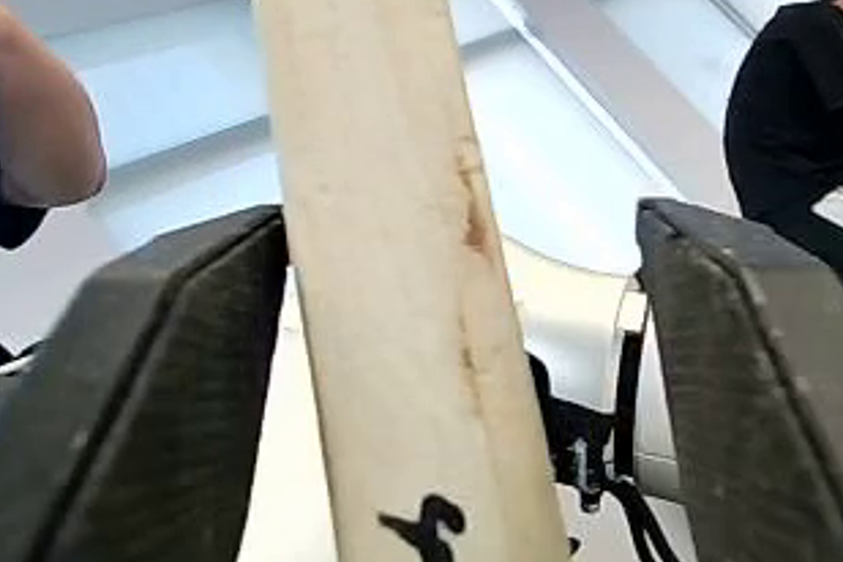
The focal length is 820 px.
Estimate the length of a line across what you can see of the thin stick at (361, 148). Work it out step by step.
Physical span ≈ 2.1 cm
Endpoints: (281, 161), (472, 131)
Span in pixels = √((472 - 281)² + (161 - 131)²) = 193 px
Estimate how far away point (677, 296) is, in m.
0.083
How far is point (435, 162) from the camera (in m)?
0.088
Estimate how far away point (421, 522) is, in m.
0.078
